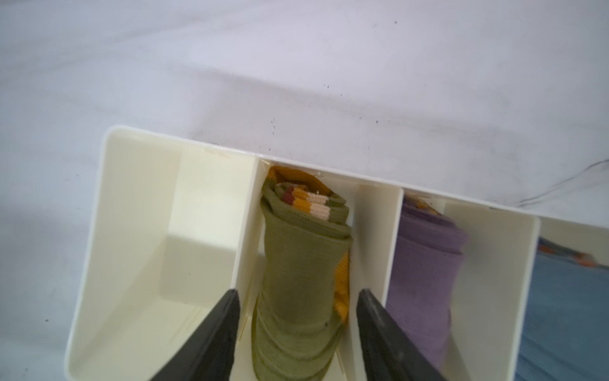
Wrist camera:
fingertip-to-white divided tray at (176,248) distance:
0.12 meters.
the purple sock roll lateral offset relative to the gripper:
Right: 0.07 meters.
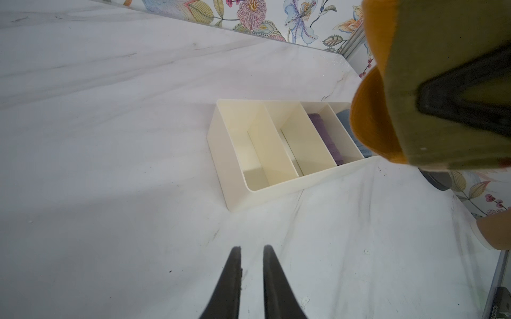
fingertip-to-white divided tray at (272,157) distance:
0.16 meters.
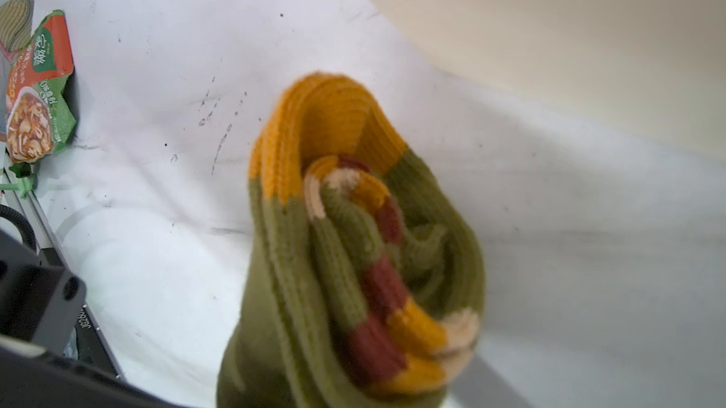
fingertip-to-food packet distance:
0.38 meters.
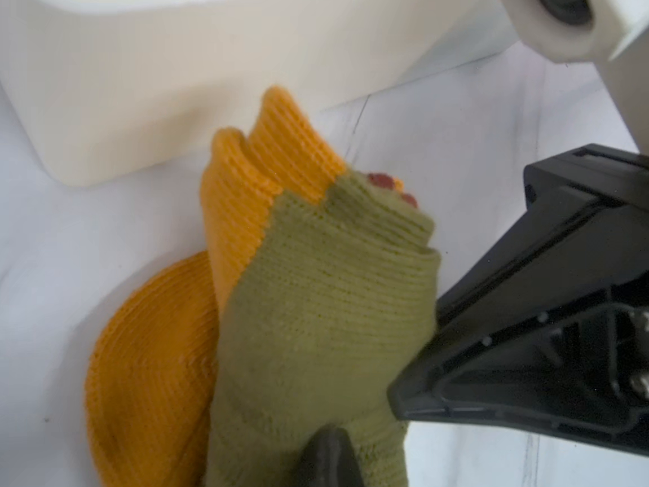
fingertip-to-white divided tray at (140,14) distance:
0.09 meters.
